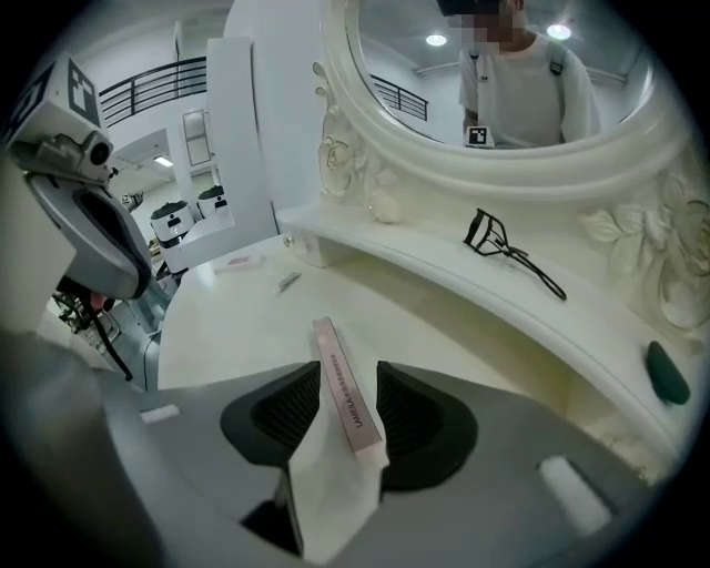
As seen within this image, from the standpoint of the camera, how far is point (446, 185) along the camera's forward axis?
165mm

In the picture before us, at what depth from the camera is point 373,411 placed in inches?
4.54

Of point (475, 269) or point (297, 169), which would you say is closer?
point (475, 269)

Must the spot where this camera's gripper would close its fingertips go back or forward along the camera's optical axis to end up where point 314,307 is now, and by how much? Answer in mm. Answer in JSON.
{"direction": "forward", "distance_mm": 117}

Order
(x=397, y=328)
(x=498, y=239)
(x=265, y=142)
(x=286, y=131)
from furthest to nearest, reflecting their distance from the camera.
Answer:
1. (x=265, y=142)
2. (x=286, y=131)
3. (x=397, y=328)
4. (x=498, y=239)

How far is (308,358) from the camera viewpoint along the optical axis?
16.1 cm

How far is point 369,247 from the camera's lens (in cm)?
16.7

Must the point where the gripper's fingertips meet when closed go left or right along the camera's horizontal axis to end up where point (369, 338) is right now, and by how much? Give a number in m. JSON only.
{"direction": "right", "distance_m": 0.028}

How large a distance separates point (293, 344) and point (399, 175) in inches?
10.41

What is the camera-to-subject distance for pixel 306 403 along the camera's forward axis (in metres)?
0.087

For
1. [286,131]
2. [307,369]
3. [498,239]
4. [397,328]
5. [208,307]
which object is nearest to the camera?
[307,369]

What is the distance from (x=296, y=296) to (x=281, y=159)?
68.4 centimetres

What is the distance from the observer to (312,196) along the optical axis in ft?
1.717

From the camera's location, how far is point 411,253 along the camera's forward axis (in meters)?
0.140

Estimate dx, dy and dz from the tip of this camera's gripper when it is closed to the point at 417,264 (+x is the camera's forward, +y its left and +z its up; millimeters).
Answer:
(24, -62, 66)

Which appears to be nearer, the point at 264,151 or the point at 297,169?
the point at 297,169

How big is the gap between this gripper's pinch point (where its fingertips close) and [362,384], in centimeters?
5.3

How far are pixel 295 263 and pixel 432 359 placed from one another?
291 millimetres

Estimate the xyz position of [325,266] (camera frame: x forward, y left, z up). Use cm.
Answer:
(30.7, 4.7, 2.4)

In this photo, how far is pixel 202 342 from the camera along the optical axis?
178mm

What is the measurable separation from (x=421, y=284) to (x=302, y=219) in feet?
0.746

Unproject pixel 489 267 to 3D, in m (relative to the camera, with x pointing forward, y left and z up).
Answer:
(0.111, -0.111, 0.010)

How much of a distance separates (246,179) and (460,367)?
114.3cm

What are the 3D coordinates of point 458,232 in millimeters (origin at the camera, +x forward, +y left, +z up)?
(169, -124, 55)

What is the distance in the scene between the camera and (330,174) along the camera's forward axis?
328mm

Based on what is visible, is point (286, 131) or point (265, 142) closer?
point (286, 131)

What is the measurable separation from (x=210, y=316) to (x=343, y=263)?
0.249 m
